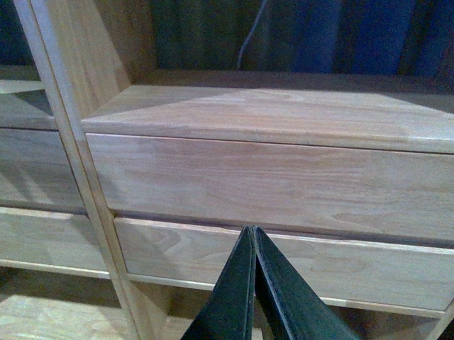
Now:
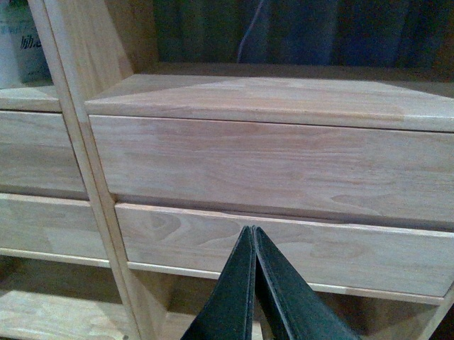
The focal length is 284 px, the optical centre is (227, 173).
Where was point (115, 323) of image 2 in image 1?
[116, 328]
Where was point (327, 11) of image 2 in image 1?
[329, 16]
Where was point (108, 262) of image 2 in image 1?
[108, 274]
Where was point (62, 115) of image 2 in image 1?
[58, 133]
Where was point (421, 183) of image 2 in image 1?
[424, 203]
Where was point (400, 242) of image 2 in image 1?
[402, 259]
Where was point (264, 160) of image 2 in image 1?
[265, 179]
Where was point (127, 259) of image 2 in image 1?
[127, 271]
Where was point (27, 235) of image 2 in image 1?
[26, 247]
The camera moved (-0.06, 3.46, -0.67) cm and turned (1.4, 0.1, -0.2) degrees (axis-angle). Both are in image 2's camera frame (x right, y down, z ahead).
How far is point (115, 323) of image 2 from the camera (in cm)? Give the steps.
Match in image 1: (116, 328)
Lens distortion: small
With the camera's turn undone = (116, 328) rotated by (-1.4, -0.1, 0.2) degrees = (113, 337)
Disparity in y = 337 - 323 = 14 px
Pixels from centre = 337 - 173 = 164 px
Depth = (focal length * move down - pixels from centre * move ahead) / disparity = (284 * 3.46 - 164 * (-0.67)) / 14 = (982.64 - (-109.88)) / 14 = 1092.52 / 14 = 78.0 cm
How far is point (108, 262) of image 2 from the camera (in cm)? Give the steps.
Match in image 1: (108, 274)
Lens distortion: small
With the camera's turn undone = (108, 274) rotated by (-1.4, -0.1, 0.2) degrees = (106, 282)
Disparity in y = 282 - 262 = 20 px
Pixels from centre = 282 - 173 = 109 px
Depth = (focal length * move down - pixels from centre * move ahead) / disparity = (284 * 3.46 - 109 * (-0.67)) / 20 = (982.64 - (-73.03)) / 20 = 1055.67 / 20 = 52.8 cm
